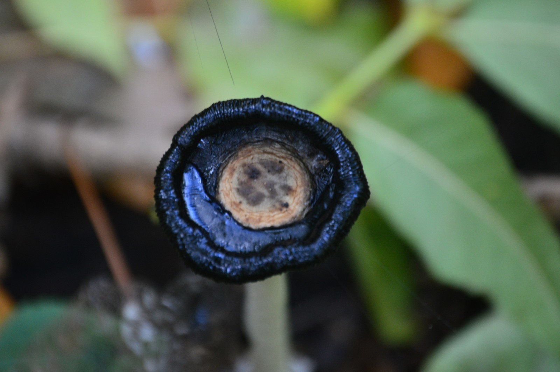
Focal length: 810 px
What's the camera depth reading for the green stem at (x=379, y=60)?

178 mm.

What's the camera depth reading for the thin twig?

205 mm.

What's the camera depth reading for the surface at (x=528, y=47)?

176 mm.

